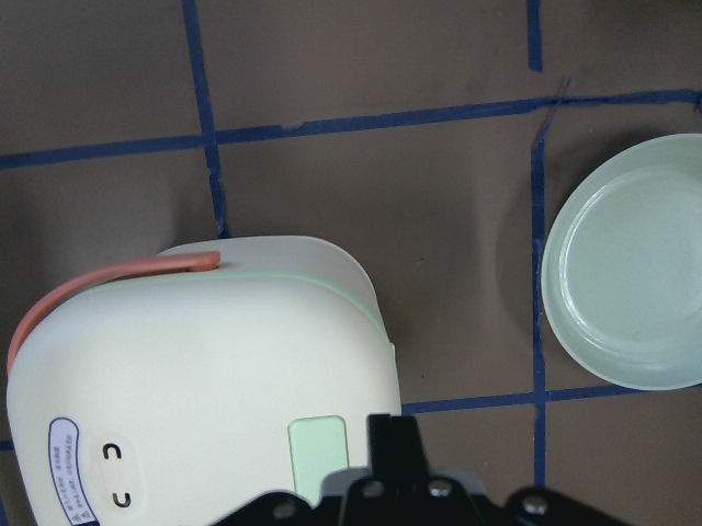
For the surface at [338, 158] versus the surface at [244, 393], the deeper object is the surface at [338, 158].
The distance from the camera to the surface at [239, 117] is 37.4 cm.
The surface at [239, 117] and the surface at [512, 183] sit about 21.1 cm from each other.
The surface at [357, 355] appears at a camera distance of 23.0 cm.
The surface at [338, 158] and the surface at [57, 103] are 20.9 cm apart.
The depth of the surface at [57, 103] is 37.0 cm.
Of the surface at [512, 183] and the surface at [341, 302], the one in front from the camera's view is the surface at [341, 302].
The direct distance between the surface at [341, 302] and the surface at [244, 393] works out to 6.0 cm.
